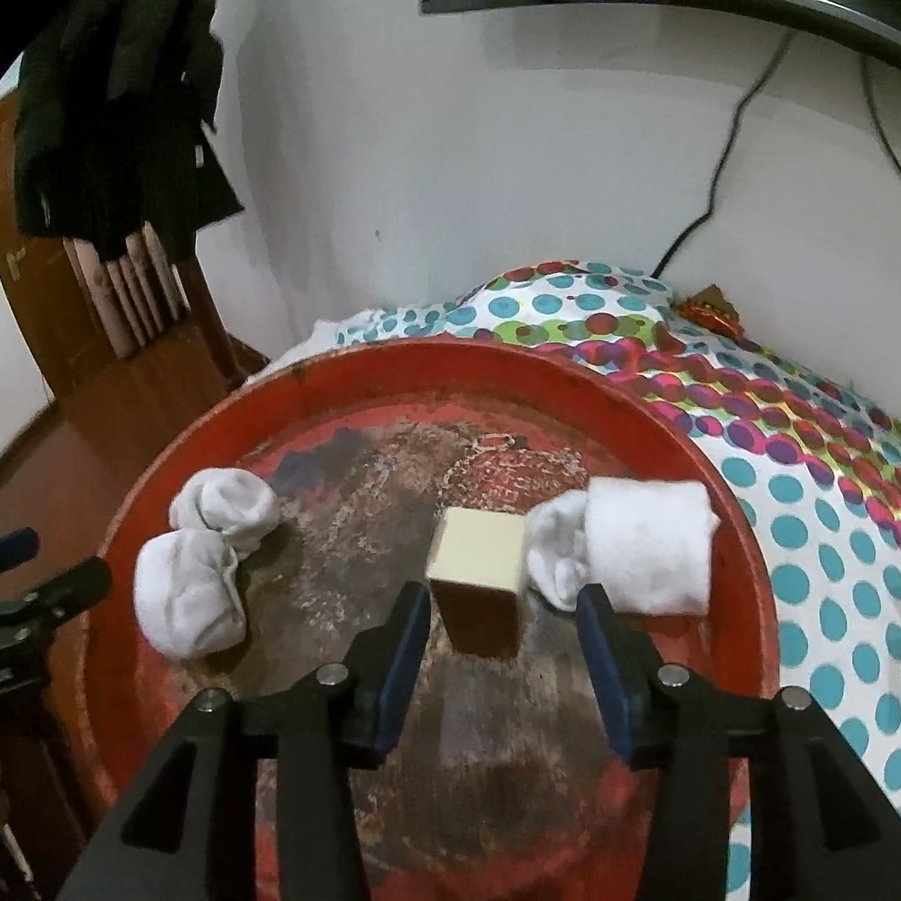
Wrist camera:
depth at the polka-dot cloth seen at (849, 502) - 214 mm.
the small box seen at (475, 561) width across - 29 mm.
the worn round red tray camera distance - 129 mm.
